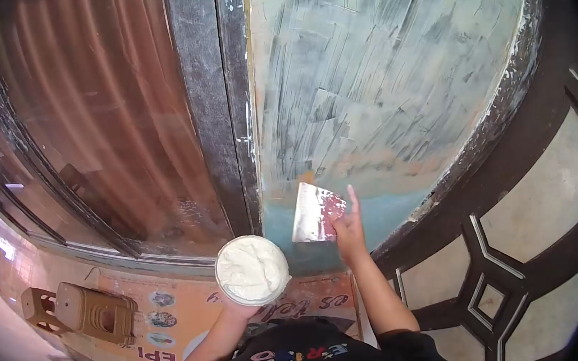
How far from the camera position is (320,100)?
0.352 metres

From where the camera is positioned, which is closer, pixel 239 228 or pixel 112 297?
pixel 239 228

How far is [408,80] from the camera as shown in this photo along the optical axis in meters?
0.325

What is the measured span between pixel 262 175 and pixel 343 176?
7.73 inches

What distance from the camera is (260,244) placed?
0.462 metres

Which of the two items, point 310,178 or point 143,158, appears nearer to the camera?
point 310,178

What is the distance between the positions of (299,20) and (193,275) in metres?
1.364

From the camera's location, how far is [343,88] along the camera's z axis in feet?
1.102

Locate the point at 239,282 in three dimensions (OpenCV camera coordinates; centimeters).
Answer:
(-9.6, 20.6, 40.0)

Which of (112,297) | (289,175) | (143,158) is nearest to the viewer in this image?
(289,175)

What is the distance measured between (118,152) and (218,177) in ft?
1.909

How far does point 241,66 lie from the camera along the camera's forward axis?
0.952 ft

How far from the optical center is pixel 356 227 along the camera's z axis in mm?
425

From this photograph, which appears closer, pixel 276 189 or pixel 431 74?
pixel 431 74

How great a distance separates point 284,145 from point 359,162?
0.185 meters

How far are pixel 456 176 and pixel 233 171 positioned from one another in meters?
0.629

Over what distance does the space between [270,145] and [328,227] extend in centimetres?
20.4

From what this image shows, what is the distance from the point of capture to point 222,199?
577 millimetres

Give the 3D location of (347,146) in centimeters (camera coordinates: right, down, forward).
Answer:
(12.2, -7.0, 44.4)

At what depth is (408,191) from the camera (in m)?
0.647

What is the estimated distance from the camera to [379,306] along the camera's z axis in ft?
1.211

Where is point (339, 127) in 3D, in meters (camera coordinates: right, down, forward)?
(0.097, -0.099, 0.402)

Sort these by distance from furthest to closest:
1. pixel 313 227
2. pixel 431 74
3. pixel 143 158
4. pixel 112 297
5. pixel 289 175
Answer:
1. pixel 112 297
2. pixel 143 158
3. pixel 289 175
4. pixel 313 227
5. pixel 431 74
